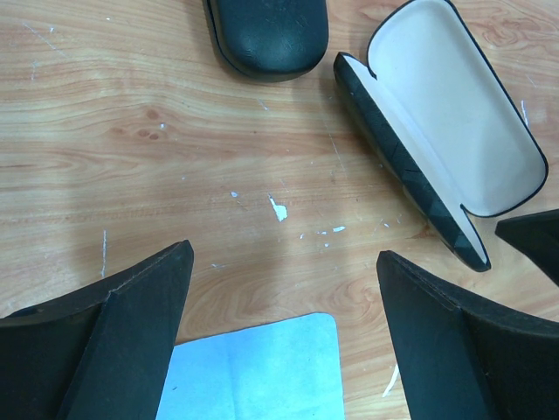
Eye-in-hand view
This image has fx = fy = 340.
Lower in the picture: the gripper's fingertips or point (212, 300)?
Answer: Point (212, 300) is lower in the picture.
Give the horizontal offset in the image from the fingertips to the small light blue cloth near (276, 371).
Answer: Roughly 0.3 cm left.
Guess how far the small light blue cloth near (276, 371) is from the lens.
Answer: I'd estimate 19.5 cm.
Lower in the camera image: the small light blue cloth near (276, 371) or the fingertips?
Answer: The small light blue cloth near (276, 371) is lower in the camera image.
